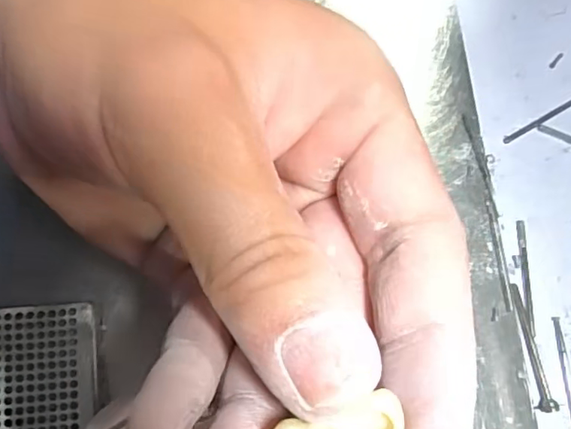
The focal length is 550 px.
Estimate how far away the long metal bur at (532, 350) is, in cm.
19.7
